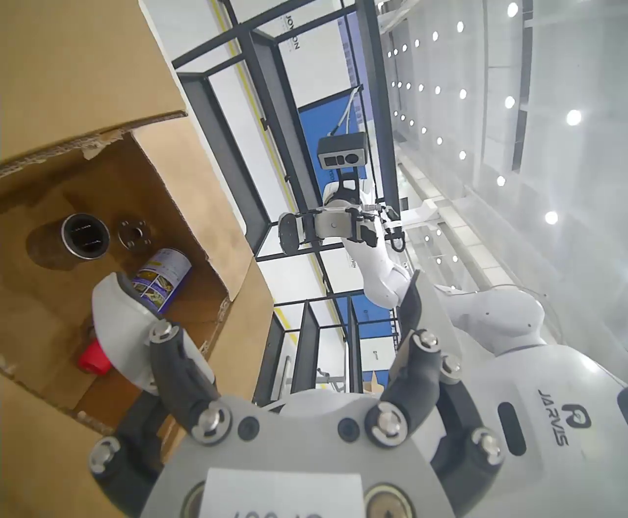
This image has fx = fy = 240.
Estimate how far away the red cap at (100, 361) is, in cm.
25.5
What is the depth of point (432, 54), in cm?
469.7
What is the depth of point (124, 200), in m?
0.33
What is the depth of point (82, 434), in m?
0.14
